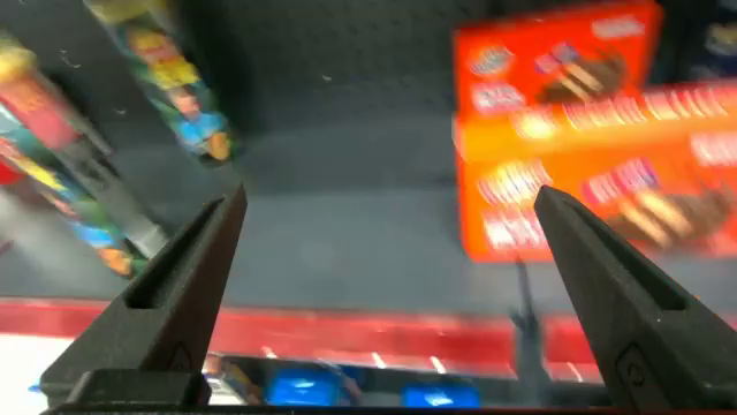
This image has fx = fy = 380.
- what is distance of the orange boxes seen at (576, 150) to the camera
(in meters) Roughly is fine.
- 0.22 m
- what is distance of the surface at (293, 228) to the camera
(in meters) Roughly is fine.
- 0.37 m
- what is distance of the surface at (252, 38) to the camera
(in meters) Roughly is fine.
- 0.47 m
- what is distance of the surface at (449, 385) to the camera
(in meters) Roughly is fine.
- 0.52 m
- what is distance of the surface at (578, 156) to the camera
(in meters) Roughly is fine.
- 0.22 m
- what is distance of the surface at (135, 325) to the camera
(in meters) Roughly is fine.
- 0.07 m
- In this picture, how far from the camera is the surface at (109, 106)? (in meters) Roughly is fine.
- 0.58 m
